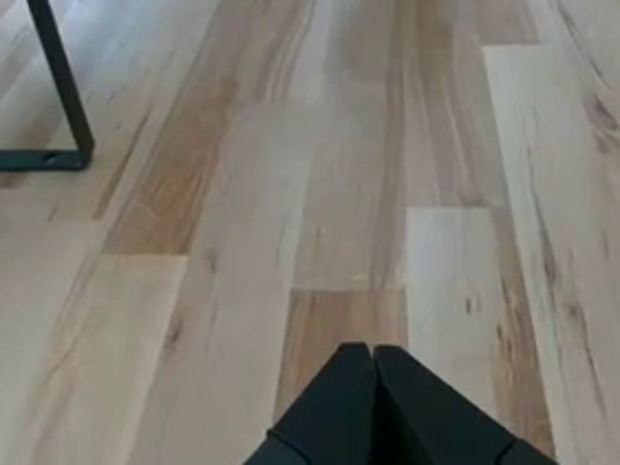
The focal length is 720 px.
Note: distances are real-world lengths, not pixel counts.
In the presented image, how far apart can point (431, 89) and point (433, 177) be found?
0.248 feet

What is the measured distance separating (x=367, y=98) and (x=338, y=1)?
12.1 cm

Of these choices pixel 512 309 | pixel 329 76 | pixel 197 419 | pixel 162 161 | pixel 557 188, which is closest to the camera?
pixel 197 419

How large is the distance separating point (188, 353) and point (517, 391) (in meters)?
0.11

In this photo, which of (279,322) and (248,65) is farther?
(248,65)

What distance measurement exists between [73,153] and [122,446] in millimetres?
172

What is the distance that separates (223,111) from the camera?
0.38m

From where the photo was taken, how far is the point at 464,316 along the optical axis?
0.848ft

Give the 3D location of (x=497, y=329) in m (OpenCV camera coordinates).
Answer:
(0.067, 0.035, 0.253)

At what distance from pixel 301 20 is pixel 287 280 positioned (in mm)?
227

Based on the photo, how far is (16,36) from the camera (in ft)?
1.51

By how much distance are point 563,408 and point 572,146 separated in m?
0.15

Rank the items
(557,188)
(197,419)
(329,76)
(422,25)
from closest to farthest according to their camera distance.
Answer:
(197,419) < (557,188) < (329,76) < (422,25)

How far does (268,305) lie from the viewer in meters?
0.27

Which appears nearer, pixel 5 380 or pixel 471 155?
pixel 5 380

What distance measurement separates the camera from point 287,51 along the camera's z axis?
420 millimetres

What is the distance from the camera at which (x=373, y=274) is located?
27.8 centimetres

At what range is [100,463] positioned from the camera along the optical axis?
0.22 metres

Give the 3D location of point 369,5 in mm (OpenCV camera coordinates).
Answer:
(38, -143, 459)

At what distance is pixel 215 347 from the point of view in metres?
0.26

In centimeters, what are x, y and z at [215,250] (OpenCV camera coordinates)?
(-3.9, 0.8, 29.5)

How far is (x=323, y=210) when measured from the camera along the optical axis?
30.9cm

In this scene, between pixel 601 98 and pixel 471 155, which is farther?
pixel 601 98
